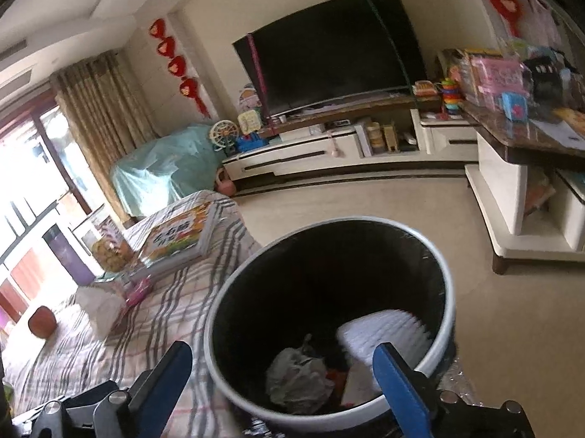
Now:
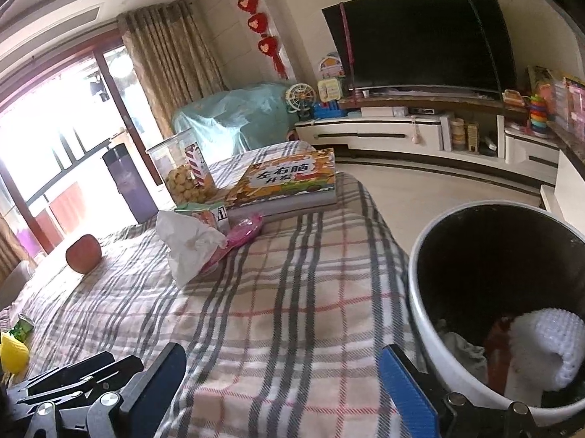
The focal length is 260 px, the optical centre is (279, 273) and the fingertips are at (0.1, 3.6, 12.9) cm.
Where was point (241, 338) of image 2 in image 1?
[131, 371]
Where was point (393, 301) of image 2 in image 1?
[201, 334]
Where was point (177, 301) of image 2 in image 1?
[100, 351]
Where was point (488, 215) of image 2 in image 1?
[311, 237]
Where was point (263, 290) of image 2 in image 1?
[142, 336]
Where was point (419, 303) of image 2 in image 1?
[208, 336]
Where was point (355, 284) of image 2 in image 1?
[187, 324]
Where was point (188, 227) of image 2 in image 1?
[96, 298]
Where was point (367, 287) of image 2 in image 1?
[192, 325]
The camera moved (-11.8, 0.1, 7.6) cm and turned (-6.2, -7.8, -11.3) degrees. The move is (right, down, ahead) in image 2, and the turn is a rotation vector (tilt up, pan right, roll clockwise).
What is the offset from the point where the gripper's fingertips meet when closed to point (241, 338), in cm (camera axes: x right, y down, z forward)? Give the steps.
Same point in image 1: (131, 371)
Lens distortion: too large to triangulate
Estimated depth ≈ 19.4 cm
Right of the camera ≈ -2.9 cm
Down from the camera ≈ 5.0 cm
Offset = (right, down, depth) − fingertips = (-2.9, 5.0, 19.4) − (0.1, 3.6, 12.9) = (-3.0, 1.4, 6.5) cm
Between the fingers? no
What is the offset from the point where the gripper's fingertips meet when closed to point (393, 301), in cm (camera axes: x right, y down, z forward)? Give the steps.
Same point in image 1: (201, 334)
Lens distortion: too large to triangulate
Estimated depth ≈ 15.5 cm
Right of the camera ≈ 7.3 cm
Down from the camera ≈ 1.8 cm
Offset = (right, down, depth) − fingertips = (7.3, 1.8, 15.5) − (0.1, 3.6, 12.9) = (7.2, -1.8, 2.6) cm
Between the fingers? no
